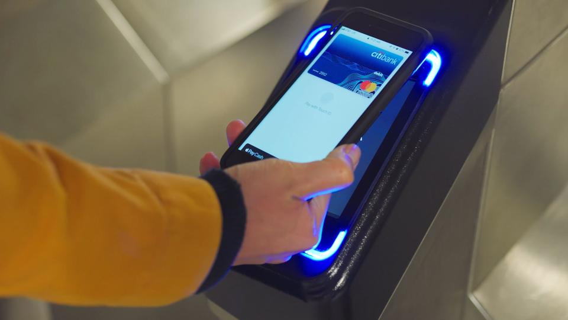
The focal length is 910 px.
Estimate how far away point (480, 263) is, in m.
0.625
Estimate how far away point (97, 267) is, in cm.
38.3
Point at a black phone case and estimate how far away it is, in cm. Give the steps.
Pixel: (373, 106)
Endpoints: (220, 162), (431, 42)
Span in pixels = sqrt((431 - 220)^2 + (162 - 42)^2) = 243 px
Real span: about 12.9 cm
Depth = focal length * real span / span in pixels = 910 * 12.9 / 243 = 48.3 cm
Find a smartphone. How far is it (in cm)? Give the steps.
Pixel: (334, 91)
Endpoints: (222, 166), (414, 25)
Span in pixels = sqrt((414 - 222)^2 + (166 - 25)^2) = 238 px
Real span: about 12.9 cm
Depth = focal length * real span / span in pixels = 910 * 12.9 / 238 = 49.3 cm
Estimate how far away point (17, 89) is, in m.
0.645
